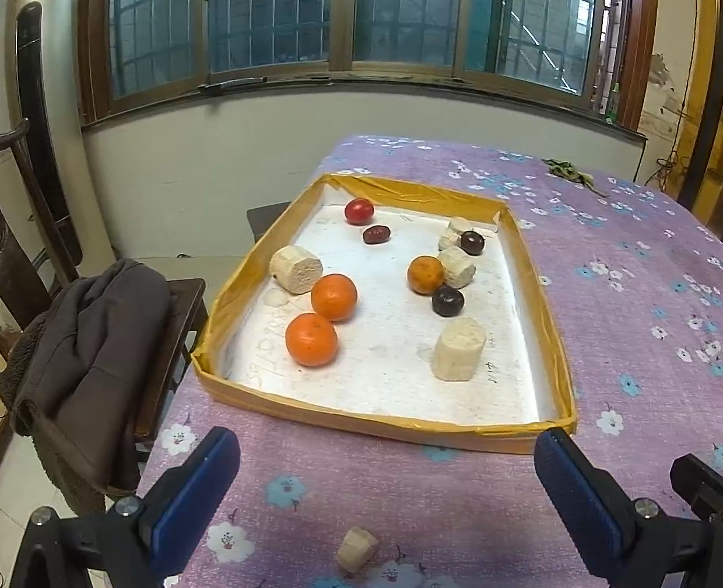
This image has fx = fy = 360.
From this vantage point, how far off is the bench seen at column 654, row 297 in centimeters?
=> 32.3
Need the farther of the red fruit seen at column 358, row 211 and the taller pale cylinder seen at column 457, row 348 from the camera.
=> red fruit
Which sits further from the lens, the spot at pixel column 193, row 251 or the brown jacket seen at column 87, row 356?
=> spot at pixel column 193, row 251
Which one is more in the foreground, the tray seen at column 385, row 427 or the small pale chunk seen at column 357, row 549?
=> small pale chunk
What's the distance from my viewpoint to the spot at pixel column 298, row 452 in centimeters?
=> 19.1
